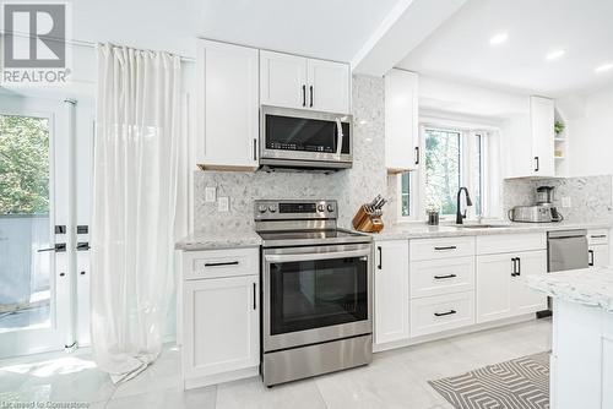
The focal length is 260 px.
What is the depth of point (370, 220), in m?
2.045
